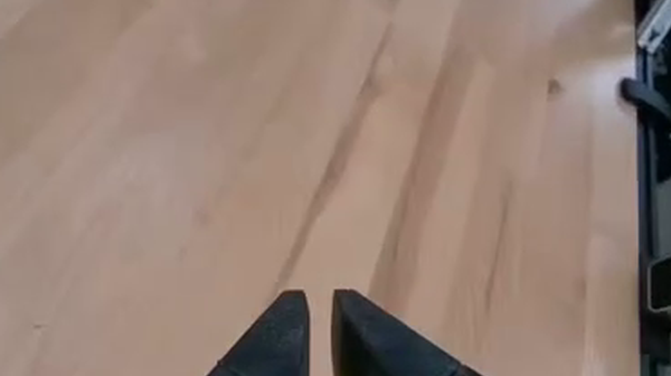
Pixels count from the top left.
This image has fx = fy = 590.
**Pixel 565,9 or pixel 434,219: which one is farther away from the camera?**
Pixel 565,9

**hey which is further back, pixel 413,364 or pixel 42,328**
Pixel 42,328

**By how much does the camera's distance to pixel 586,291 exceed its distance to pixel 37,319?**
0.163 m

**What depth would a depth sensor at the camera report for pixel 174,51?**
0.338 m

